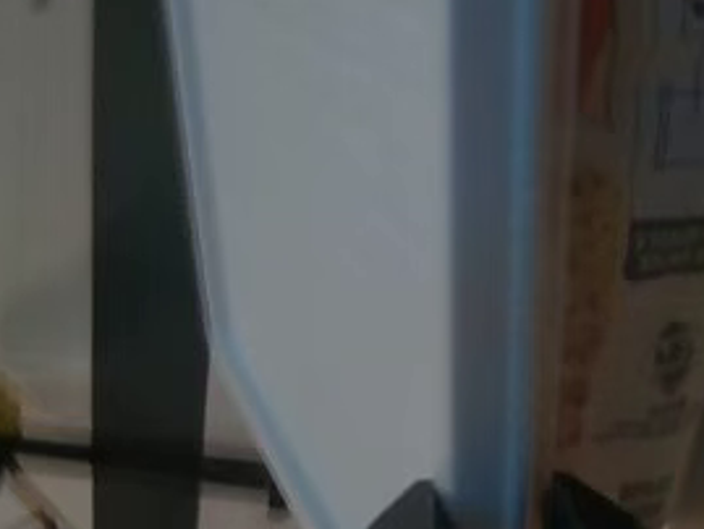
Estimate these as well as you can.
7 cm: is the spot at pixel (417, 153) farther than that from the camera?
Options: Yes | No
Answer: Yes
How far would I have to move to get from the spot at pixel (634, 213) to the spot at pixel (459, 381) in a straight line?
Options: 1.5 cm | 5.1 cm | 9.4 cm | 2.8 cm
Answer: 2.8 cm
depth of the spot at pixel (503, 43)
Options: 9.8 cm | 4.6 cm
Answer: 9.8 cm
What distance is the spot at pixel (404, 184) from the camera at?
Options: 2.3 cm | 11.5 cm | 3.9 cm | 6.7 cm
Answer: 11.5 cm
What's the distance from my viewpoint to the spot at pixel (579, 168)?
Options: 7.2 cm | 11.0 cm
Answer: 11.0 cm
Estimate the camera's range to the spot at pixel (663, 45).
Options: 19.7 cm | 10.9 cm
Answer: 10.9 cm
